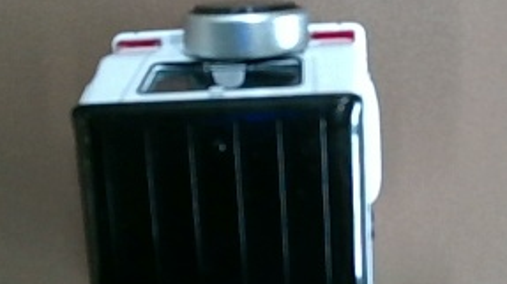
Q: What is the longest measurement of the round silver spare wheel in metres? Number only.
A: 0.021
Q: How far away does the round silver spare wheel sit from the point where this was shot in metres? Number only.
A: 0.112
